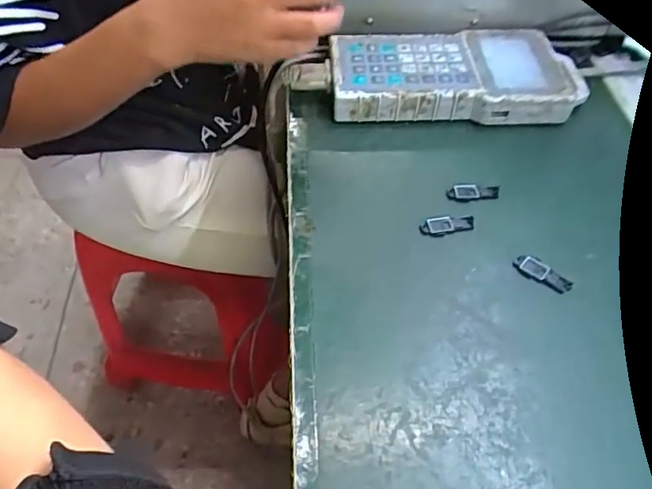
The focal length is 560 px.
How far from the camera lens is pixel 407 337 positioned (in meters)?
0.359

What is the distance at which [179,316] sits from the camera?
118.7cm

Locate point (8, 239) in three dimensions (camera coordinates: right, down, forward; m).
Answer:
(-0.728, -0.012, 1.293)

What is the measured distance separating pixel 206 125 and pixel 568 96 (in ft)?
1.305

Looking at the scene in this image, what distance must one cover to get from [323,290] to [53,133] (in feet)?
1.072

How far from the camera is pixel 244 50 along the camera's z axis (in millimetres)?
442

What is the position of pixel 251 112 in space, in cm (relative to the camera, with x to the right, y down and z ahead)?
(-10.5, -18.4, 79.0)

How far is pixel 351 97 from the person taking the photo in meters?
0.470

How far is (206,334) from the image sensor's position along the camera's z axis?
1175 millimetres

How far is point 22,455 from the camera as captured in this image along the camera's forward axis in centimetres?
25.3

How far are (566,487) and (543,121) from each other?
306mm

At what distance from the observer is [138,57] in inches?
17.61

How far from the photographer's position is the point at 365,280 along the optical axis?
38.7cm

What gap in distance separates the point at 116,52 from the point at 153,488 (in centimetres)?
34.5

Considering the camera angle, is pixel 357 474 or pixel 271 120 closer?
pixel 357 474

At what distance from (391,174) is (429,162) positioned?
0.036m

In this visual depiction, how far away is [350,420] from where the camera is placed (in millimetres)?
320

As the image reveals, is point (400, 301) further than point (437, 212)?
No

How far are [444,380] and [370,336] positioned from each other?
2.06 inches

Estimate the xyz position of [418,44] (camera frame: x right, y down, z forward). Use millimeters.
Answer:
(84, -183, 516)

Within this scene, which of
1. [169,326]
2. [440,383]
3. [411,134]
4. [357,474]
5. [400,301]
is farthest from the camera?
[169,326]

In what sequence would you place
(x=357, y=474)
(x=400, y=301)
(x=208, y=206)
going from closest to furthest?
(x=357, y=474)
(x=400, y=301)
(x=208, y=206)

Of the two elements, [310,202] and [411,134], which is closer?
[310,202]
